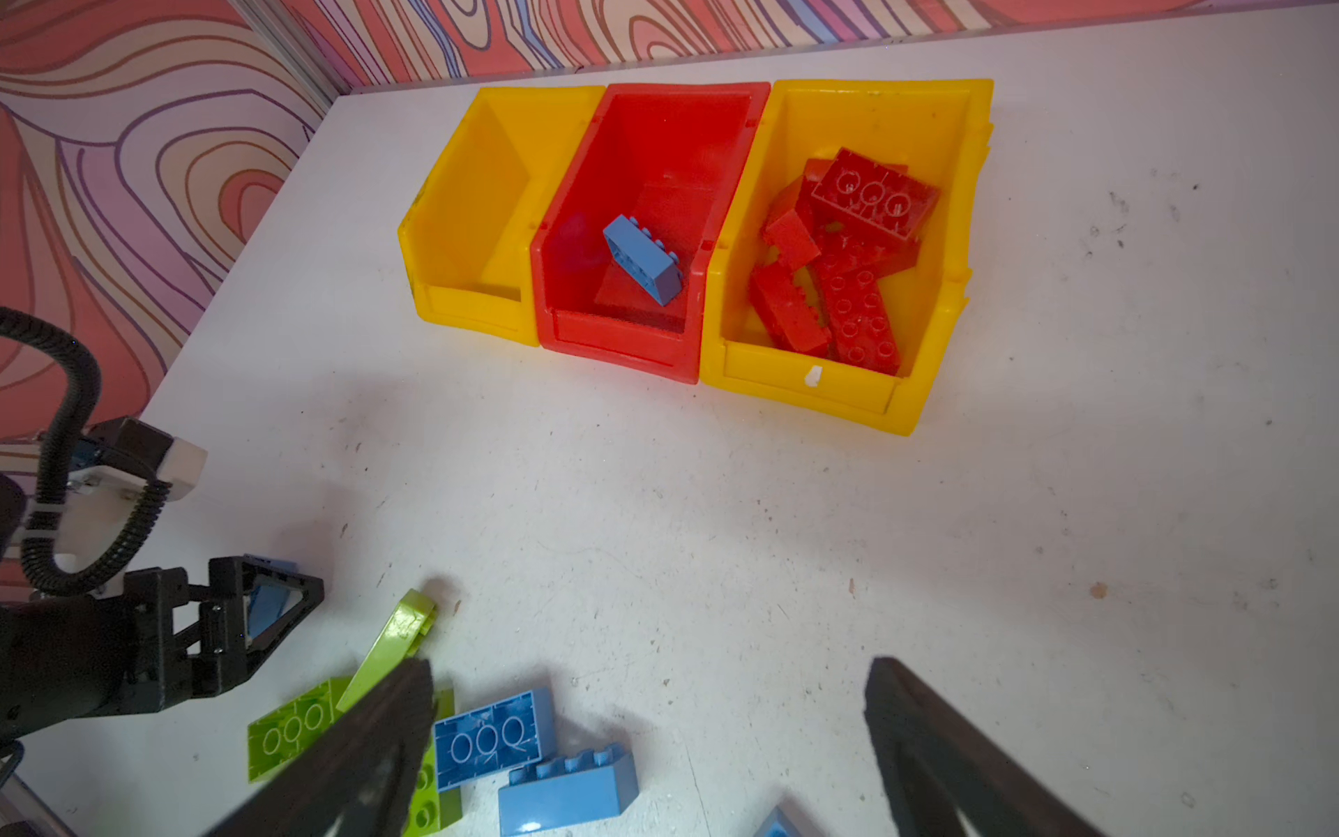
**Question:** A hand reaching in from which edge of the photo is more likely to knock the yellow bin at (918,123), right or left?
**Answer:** Right.

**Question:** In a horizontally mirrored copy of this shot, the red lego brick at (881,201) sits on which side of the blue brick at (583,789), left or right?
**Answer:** Left.

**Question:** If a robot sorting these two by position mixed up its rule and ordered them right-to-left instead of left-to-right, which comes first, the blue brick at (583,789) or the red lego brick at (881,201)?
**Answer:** The red lego brick.

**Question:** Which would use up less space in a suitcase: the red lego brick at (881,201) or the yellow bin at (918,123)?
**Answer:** The red lego brick.

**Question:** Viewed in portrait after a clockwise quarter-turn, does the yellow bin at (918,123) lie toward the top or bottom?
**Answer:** Bottom.

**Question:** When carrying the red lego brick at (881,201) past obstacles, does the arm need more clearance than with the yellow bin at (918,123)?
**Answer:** No.

